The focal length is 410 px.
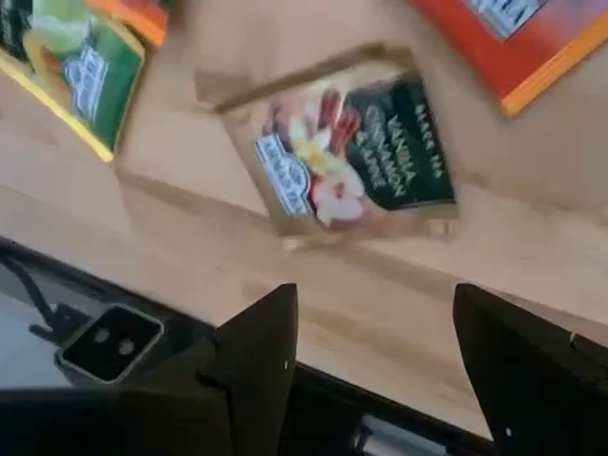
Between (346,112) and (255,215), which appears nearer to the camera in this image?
(346,112)

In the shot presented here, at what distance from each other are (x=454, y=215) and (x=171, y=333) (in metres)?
0.187

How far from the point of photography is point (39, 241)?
0.945ft

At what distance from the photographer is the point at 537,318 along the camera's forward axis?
3.03 inches

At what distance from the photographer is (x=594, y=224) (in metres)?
0.117

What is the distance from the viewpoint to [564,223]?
0.396 feet

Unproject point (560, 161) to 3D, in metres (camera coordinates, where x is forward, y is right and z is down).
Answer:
(0.112, 0.075, -0.019)

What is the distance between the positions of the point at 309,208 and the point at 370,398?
0.121 m

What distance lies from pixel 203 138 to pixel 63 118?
7.4cm

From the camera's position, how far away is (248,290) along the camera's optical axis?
214 mm

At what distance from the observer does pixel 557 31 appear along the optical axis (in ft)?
0.314

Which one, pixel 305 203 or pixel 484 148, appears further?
pixel 305 203

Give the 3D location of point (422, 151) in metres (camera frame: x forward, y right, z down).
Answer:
(0.130, 0.039, -0.025)

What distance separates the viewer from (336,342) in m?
0.206

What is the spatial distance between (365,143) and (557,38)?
6.2 cm

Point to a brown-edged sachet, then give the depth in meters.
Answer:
[350,155], 0.142 meters

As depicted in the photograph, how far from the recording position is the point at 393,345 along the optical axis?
18.8 centimetres
